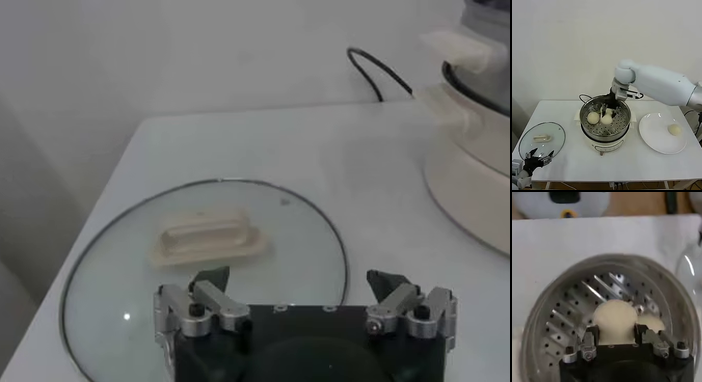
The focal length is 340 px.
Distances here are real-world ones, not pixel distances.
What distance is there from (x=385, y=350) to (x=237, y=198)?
12.32 inches

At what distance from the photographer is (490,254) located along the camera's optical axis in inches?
13.58

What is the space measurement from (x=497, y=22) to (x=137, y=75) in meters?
0.536

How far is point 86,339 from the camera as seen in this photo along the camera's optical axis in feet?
0.991

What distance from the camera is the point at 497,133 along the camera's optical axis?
296 millimetres

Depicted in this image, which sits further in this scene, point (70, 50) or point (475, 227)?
point (70, 50)

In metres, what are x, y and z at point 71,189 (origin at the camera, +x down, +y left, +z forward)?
(-0.003, 0.389, 0.754)

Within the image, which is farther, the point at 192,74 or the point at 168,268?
the point at 192,74

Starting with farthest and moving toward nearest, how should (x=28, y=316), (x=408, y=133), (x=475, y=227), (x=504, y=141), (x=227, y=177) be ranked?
(x=28, y=316), (x=408, y=133), (x=227, y=177), (x=475, y=227), (x=504, y=141)

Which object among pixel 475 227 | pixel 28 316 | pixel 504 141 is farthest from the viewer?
pixel 28 316

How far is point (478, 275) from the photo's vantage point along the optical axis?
1.073ft

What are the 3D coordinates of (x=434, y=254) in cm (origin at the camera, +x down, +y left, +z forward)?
(6.9, -19.4, 35.3)

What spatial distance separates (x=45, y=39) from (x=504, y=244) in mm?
710

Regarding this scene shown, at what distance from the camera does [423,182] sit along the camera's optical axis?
1.474ft

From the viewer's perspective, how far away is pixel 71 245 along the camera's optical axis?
2.794ft

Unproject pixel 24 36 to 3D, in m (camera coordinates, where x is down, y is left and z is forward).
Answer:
(-0.247, 0.368, 0.574)

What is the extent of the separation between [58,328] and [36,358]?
27 millimetres

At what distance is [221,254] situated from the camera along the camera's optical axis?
333 millimetres

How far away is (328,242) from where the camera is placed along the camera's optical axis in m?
0.373

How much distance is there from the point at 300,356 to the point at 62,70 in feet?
2.117

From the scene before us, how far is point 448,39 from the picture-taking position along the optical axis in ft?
0.987

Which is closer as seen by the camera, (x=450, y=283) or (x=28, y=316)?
(x=450, y=283)

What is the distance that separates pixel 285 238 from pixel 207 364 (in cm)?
25.3
